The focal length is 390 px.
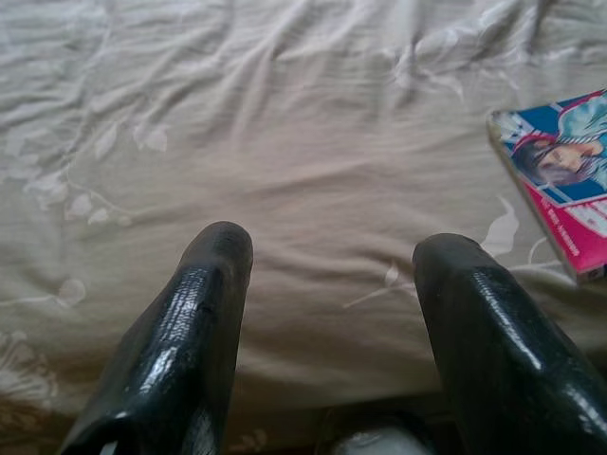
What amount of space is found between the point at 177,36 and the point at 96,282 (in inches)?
11.21

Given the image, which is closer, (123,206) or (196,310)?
(196,310)

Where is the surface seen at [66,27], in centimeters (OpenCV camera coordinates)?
(-27.0, -22.4, 42.9)

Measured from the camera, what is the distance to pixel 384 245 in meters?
0.28

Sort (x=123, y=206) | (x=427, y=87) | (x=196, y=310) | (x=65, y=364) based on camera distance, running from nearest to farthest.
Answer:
(x=196, y=310) → (x=65, y=364) → (x=123, y=206) → (x=427, y=87)

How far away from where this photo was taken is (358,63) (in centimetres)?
37.6

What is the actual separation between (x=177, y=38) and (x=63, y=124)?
152 millimetres

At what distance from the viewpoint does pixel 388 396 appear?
27.1 cm

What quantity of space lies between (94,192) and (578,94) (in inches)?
17.02

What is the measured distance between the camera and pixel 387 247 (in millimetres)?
277

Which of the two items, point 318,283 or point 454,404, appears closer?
point 454,404

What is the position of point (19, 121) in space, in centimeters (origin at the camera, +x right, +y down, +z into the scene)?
(-26.6, -9.7, 35.3)

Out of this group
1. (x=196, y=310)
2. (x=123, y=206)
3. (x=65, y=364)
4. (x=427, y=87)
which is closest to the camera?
(x=196, y=310)

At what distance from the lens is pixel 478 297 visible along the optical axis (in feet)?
0.22

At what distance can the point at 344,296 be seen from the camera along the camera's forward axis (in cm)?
26.5

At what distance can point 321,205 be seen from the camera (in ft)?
0.97

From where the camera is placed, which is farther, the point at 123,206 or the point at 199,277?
the point at 123,206

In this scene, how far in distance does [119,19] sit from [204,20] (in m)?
0.10

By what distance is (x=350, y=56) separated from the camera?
0.38 m

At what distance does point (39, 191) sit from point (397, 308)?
299mm

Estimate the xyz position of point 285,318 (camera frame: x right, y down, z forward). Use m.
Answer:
(-0.014, 0.063, 0.261)

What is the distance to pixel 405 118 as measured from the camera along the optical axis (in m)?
0.34

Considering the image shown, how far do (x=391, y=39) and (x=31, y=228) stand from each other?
1.223ft
